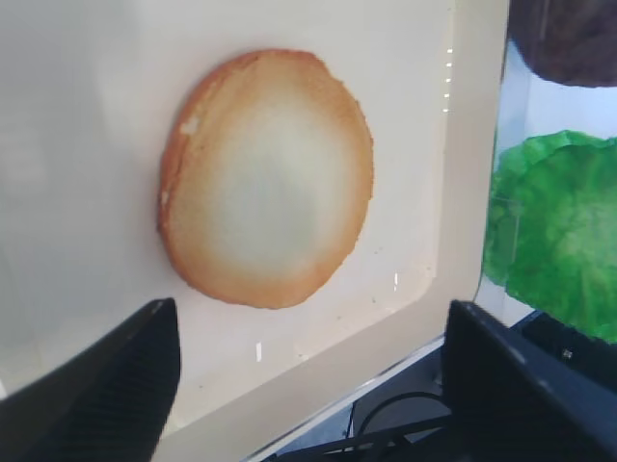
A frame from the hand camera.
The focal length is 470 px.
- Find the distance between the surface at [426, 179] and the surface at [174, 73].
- 151 mm.
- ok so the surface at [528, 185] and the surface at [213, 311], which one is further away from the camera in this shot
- The surface at [528, 185].
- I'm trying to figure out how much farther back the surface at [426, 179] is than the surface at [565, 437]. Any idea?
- 188 mm.
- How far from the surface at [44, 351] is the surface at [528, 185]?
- 256 mm.
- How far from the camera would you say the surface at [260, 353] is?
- 210 mm.
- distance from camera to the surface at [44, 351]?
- 154 mm.
